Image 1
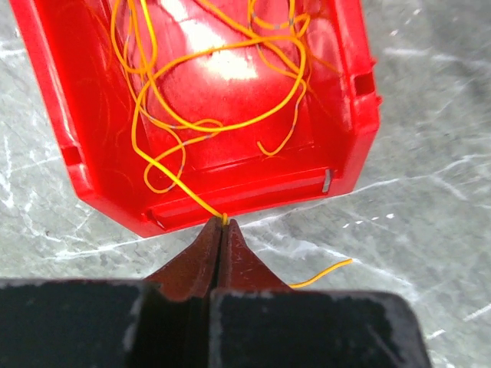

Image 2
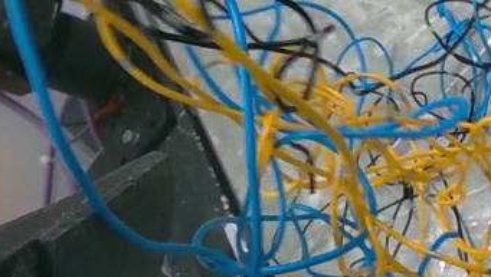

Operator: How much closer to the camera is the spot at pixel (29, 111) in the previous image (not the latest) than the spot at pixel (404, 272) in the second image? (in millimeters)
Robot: 101 mm
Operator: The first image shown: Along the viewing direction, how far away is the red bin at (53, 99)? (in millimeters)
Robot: 121 mm
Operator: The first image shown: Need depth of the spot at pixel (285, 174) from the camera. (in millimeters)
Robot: 166 mm
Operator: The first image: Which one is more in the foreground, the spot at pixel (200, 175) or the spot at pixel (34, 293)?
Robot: The spot at pixel (34, 293)
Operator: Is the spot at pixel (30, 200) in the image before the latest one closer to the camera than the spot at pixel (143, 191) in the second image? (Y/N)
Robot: N
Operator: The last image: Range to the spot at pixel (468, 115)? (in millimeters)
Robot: 301 mm
